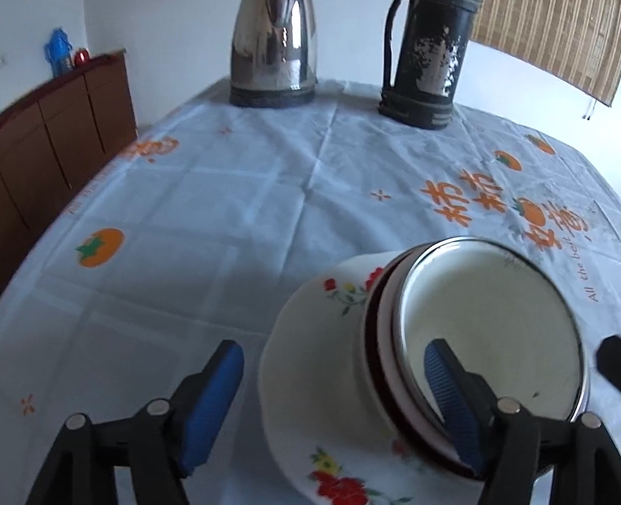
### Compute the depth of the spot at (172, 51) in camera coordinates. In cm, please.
The camera is 161.4 centimetres from the spot at (172, 51).

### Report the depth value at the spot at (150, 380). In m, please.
Depth: 0.175 metres.

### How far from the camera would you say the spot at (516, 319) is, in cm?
Somewhere near 13.8 centimetres.

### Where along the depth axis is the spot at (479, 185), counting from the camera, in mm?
It's roughly 358 millimetres from the lens.

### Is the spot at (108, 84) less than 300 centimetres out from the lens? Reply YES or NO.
YES.

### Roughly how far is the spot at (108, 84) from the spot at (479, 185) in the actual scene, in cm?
Approximately 234.1 centimetres.

